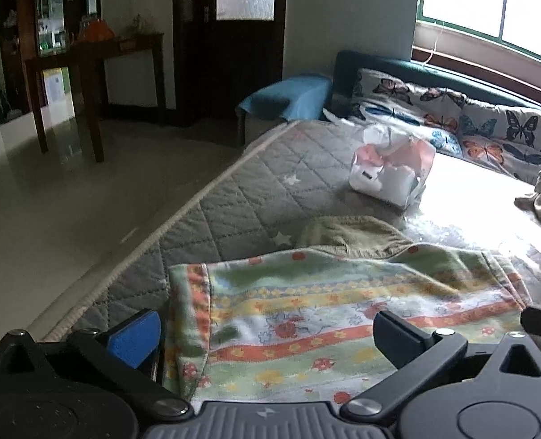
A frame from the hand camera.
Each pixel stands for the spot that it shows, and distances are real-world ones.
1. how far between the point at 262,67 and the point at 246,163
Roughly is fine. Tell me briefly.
About 1.9 metres.
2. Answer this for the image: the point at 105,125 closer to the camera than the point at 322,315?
No.
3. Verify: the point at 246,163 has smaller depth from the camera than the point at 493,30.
Yes.
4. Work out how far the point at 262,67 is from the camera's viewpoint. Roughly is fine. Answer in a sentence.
I'd estimate 2.1 metres.
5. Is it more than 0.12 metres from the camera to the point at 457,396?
No.
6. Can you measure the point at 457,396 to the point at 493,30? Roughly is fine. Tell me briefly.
roughly 2.8 metres
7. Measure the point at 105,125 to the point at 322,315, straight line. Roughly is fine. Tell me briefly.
approx 3.0 metres
